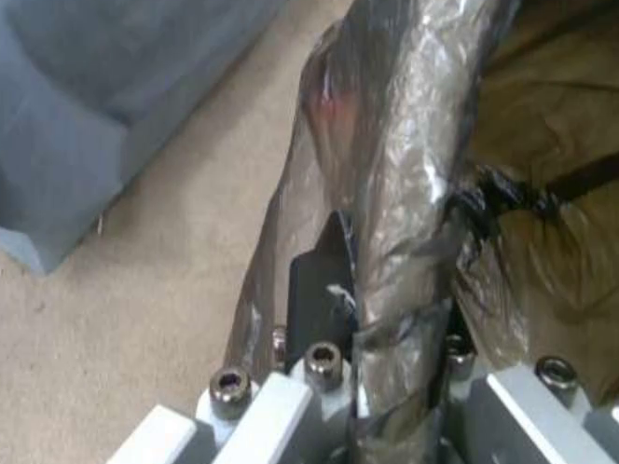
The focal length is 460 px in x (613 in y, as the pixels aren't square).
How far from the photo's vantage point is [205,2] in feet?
1.91

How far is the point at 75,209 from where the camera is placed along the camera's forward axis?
1.445ft

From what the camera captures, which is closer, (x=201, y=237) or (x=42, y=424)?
(x=42, y=424)

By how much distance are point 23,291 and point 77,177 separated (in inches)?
7.84

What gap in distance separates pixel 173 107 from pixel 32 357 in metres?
0.31

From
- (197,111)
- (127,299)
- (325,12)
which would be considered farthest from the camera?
(325,12)

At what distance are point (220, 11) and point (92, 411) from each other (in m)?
0.41

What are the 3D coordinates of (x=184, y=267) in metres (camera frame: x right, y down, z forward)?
(-0.161, 0.035, 0.581)

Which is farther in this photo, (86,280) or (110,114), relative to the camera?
(86,280)

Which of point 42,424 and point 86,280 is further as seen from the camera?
point 86,280

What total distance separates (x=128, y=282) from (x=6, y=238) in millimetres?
144

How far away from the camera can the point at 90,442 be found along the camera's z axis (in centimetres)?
46.2

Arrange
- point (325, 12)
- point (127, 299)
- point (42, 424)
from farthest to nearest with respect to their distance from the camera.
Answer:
1. point (325, 12)
2. point (127, 299)
3. point (42, 424)

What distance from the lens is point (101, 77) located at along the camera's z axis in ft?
1.48

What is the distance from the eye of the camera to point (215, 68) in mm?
707

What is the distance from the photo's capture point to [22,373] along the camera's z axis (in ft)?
1.60

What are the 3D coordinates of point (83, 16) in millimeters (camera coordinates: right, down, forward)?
(-208, -149, 417)

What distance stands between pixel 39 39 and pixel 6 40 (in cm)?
2.7

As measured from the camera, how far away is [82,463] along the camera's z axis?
1.477ft

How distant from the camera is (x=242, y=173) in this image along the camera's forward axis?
674 millimetres

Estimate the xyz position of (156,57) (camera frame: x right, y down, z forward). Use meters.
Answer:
(-0.176, -0.150, 0.524)

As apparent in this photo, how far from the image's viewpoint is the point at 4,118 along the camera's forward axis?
37.7 cm

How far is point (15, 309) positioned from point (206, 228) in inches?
9.39
